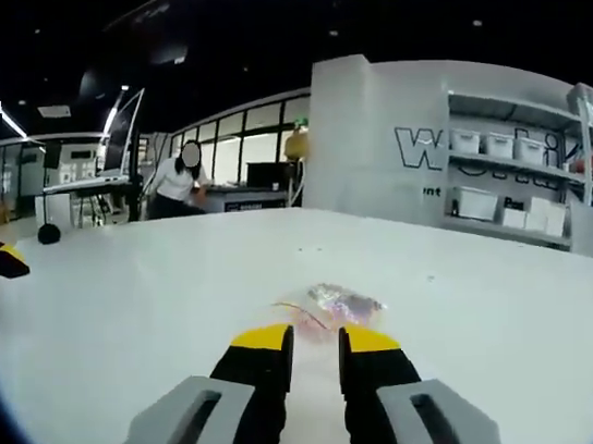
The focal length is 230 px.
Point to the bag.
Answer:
(340,299)

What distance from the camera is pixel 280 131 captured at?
4.00 meters

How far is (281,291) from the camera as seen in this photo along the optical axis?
0.27m

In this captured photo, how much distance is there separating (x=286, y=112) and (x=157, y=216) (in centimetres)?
299.0

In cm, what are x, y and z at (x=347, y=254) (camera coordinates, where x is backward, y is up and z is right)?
(-42.4, -6.1, 9.5)

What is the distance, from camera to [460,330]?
0.555ft

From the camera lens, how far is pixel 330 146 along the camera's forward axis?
2748 millimetres

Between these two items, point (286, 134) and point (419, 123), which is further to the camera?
point (286, 134)

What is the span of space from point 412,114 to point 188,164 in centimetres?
255.0

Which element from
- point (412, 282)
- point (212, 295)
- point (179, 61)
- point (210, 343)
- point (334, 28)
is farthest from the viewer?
point (334, 28)

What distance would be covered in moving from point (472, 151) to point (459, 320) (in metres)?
2.12

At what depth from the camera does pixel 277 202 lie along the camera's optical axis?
2778mm

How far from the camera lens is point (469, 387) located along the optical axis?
96 millimetres

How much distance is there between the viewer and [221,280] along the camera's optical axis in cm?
28.2

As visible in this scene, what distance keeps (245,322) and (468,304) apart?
264 millimetres

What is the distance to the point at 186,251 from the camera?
37.6 cm

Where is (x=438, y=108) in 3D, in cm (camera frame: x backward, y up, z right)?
(-206.9, 134.6, 164.3)

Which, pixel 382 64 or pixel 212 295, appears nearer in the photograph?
pixel 212 295
